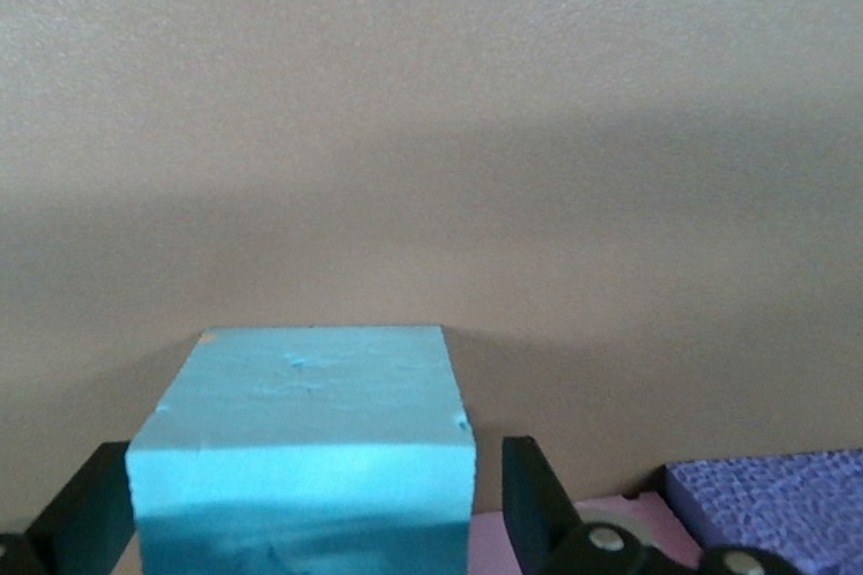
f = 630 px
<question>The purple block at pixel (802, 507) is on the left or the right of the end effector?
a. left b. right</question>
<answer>b.</answer>
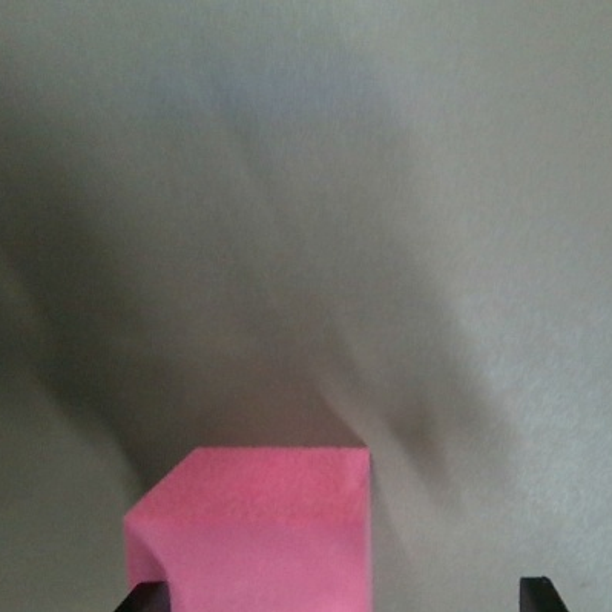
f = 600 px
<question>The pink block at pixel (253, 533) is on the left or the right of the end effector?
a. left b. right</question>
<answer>a.</answer>
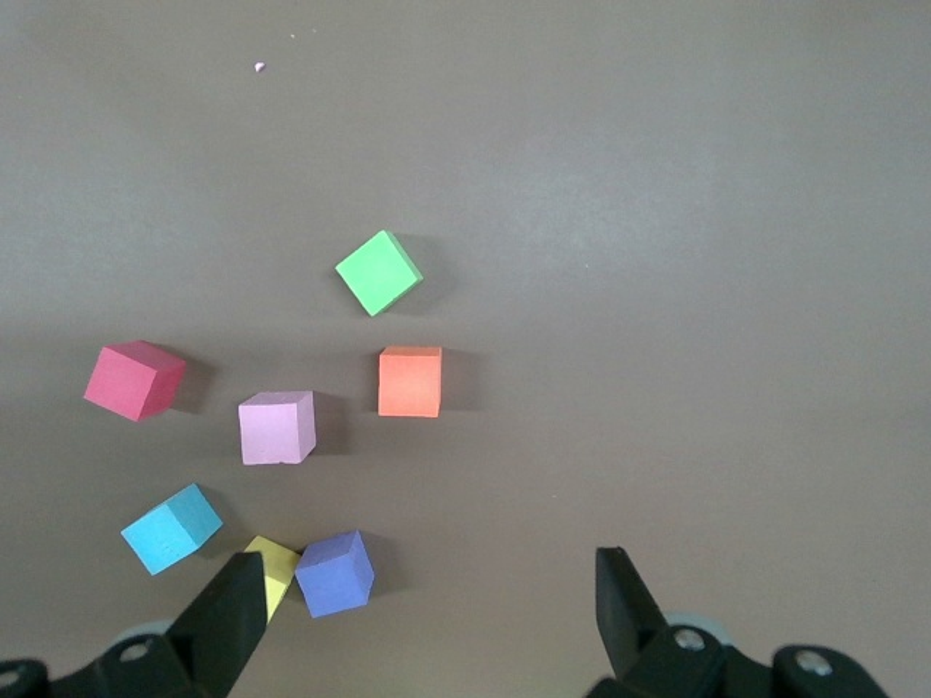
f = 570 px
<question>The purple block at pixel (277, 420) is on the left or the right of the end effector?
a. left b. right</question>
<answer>a.</answer>
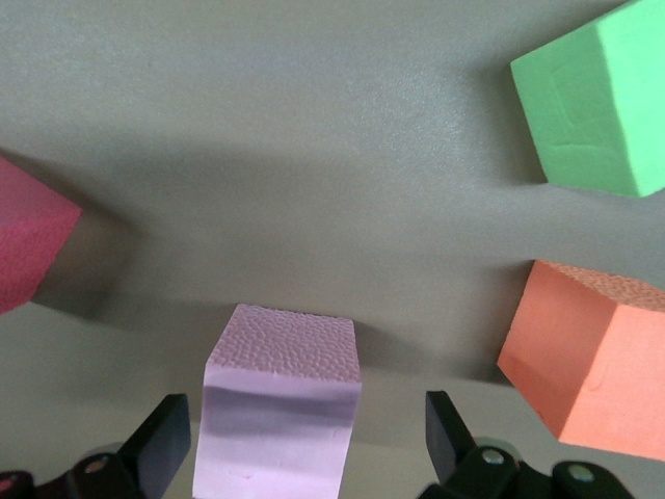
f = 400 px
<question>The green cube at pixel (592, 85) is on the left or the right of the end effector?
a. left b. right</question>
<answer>b.</answer>
